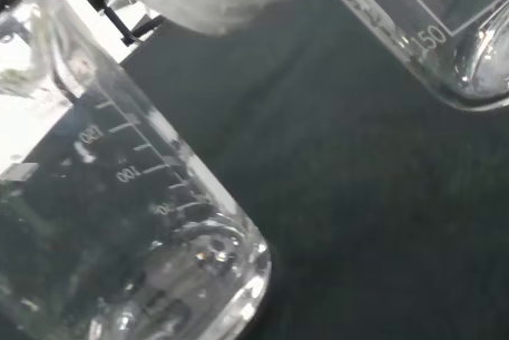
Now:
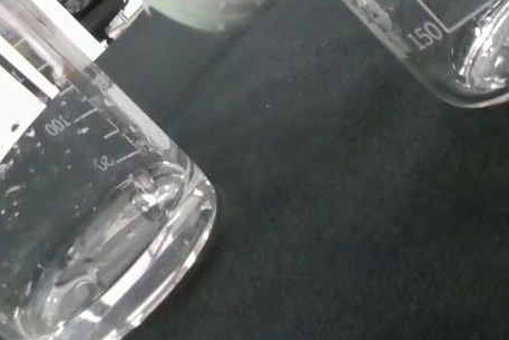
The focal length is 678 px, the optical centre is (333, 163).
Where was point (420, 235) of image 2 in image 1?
[471, 335]
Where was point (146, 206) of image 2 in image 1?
[213, 266]
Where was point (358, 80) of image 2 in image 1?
[404, 156]
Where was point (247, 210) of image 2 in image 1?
[301, 273]
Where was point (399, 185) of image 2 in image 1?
[449, 279]
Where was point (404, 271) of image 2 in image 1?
out of view
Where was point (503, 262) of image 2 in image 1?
out of view
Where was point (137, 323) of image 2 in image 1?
out of view
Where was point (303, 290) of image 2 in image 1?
out of view
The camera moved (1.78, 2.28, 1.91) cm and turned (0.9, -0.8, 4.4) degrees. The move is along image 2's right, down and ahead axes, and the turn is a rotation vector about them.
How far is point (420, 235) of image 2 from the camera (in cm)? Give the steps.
Same point in image 1: (471, 335)
Lens distortion: small
With the camera's turn undone = (471, 335) rotated by (-0.9, 0.8, -4.4) degrees = (495, 335)
Parallax in y = 335 - 235 = 100 px
Pixels from centre = 335 - 163 = 172 px
Depth = (focal length * move down - pixels from centre * move ahead) / parallax = (678 * 2.28 - 172 * 1.91) / 100 = (1545.84 - 328.52) / 100 = 1217.32 / 100 = 12.2 cm
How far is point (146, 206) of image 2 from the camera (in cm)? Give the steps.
Same point in image 1: (213, 266)
Lens distortion: small
With the camera's turn undone = (213, 266) rotated by (-0.9, 0.8, -4.4) degrees = (231, 285)
Parallax in x = 231 - 146 = 85 px
Pixels from centre = 231 - 333 = -102 px
Depth = (focal length * move right - pixels from centre * move ahead) / parallax = (678 * 1.78 - (-102) * 1.91) / 85 = (1206.84 - (-194.82)) / 85 = 1401.66 / 85 = 16.5 cm
